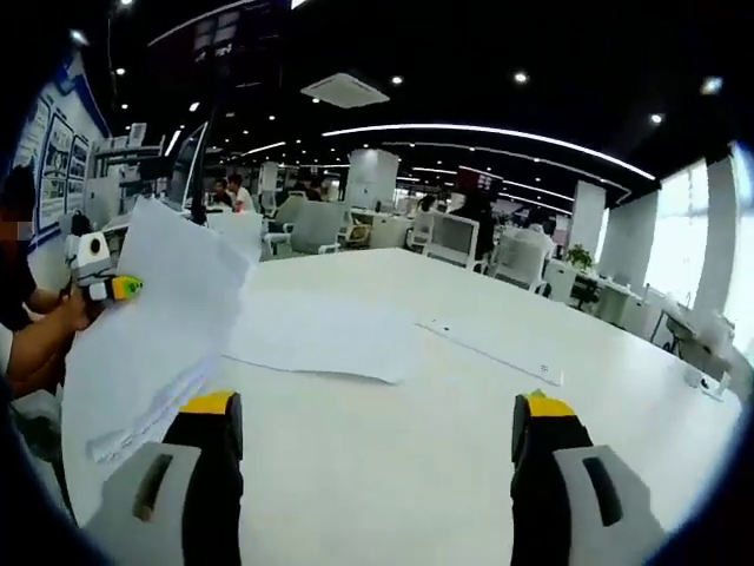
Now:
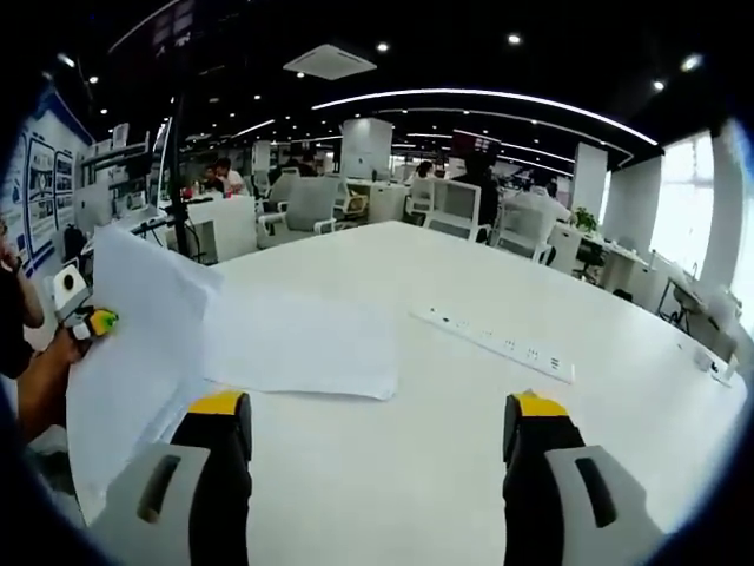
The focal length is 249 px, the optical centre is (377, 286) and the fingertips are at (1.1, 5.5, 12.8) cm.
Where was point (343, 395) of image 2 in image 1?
[358, 378]
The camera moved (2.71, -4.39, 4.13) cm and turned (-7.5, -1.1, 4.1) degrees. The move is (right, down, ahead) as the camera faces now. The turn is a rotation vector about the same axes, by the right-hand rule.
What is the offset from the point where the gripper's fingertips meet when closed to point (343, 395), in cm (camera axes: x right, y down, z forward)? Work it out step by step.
Same point in image 1: (358, 378)
Lens distortion: small
Corrected for the turn = (358, 378) rotated by (7.5, 1.1, -4.1) degrees = (369, 343)
Parallax in y = 343 − 395 = -52 px
Pixels from centre = 343 − 286 = 57 px
Depth = (focal length × move down − pixels from centre × move ahead) ÷ parallax = (249 × (-4.39) − 57 × 4.13) ÷ (-52) = (-1093.11 − 235.41) ÷ (-52) = -1328.52 ÷ (-52) = 25.5 cm
Right of the camera ≈ -3.8 cm
Down from the camera ≈ 12.1 cm
From the fingertips = (right, down, depth) − fingertips = (-3.8, 12.1, 25.5) − (1.1, 5.5, 12.8) = (-4.9, 6.6, 12.7) cm
Between the fingers? no
